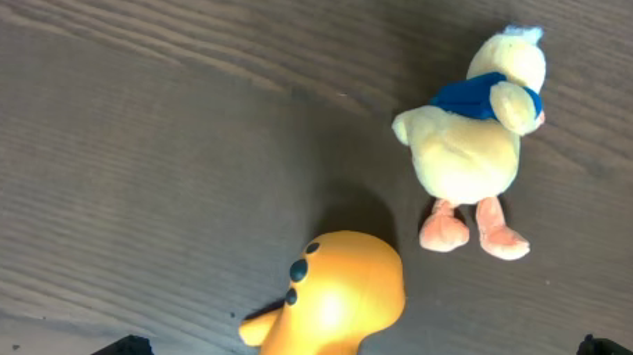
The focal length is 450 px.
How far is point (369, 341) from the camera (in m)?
0.299
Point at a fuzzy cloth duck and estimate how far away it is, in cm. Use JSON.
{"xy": [461, 133], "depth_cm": 25.5}
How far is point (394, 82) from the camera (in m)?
0.324
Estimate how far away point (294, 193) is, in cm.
30.9
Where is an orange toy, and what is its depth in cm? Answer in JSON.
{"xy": [344, 300], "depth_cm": 24.0}
